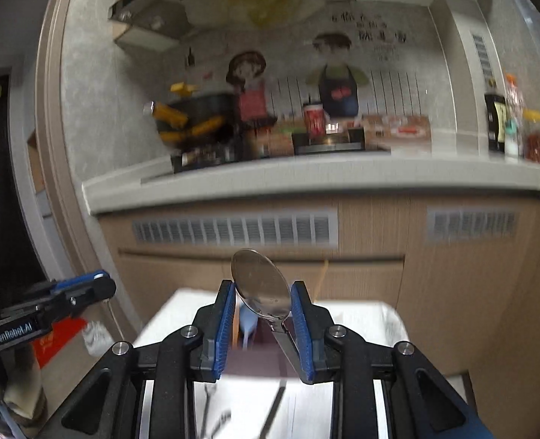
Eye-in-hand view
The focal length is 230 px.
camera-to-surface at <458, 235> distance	39 centimetres
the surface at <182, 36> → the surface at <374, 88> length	96 centimetres
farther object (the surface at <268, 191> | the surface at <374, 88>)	the surface at <374, 88>
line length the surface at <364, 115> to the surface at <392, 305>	74 centimetres
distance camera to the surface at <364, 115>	85 centimetres
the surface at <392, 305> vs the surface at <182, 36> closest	the surface at <392, 305>
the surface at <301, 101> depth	90 centimetres
